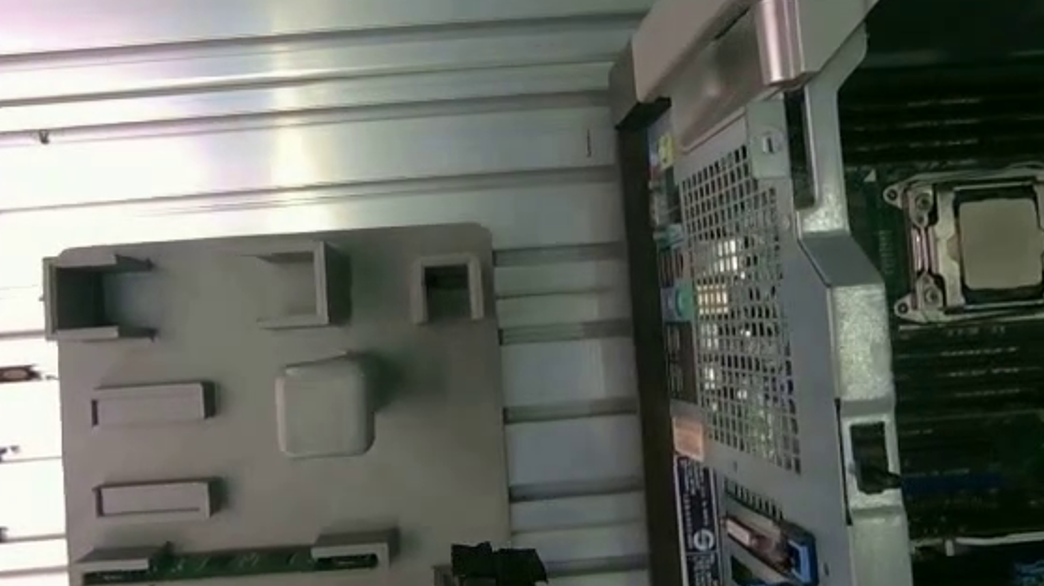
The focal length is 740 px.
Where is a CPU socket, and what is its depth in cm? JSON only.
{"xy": [977, 221], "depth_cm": 35.6}
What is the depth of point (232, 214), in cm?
37.5
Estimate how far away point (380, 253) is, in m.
0.368
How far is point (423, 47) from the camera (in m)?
0.380
